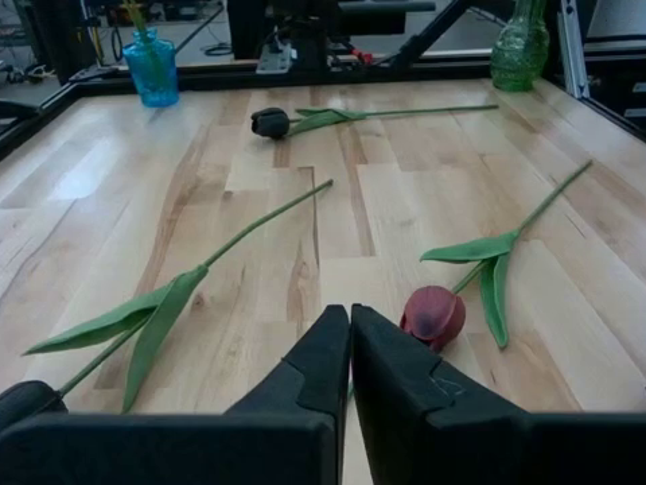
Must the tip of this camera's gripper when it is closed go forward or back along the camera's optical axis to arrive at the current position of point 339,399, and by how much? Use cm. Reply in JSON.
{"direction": "back", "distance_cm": 4.8}

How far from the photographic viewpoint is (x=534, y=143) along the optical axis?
1.632 feet

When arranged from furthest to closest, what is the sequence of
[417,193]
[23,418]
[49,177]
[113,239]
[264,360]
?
1. [49,177]
2. [417,193]
3. [113,239]
4. [264,360]
5. [23,418]

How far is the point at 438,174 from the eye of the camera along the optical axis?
44.2 cm

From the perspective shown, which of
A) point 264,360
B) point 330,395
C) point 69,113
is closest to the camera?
point 330,395

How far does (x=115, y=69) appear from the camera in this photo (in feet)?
2.35

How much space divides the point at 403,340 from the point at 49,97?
71.5 cm

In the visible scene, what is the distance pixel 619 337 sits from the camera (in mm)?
266

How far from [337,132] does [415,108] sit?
134mm

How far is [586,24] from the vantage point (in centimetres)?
67.2

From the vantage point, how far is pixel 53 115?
59.9cm

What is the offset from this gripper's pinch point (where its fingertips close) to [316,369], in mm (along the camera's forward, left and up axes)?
(-40, 8, 0)

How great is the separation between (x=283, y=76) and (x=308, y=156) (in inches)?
10.43

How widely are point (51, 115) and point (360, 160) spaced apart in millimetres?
448

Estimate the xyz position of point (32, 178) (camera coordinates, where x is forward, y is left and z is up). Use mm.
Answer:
(453, 310, 68)

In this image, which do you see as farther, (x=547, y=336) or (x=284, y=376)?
(x=547, y=336)

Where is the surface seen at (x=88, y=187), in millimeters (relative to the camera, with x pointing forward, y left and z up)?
(434, 239, 55)

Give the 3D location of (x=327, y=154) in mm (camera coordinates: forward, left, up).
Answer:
(482, -5, 97)

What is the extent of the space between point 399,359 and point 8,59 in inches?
184.28

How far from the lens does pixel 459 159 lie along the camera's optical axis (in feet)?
1.53

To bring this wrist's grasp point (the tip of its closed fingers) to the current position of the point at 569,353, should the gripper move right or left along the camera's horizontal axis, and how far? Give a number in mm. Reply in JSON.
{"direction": "right", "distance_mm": 138}

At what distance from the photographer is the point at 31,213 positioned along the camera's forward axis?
397 mm

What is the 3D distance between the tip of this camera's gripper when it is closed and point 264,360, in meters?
0.16

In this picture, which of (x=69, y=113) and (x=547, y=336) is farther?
(x=69, y=113)

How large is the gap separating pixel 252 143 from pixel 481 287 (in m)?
0.32

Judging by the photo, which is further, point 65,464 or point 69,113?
point 69,113

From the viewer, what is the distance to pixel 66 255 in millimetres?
343
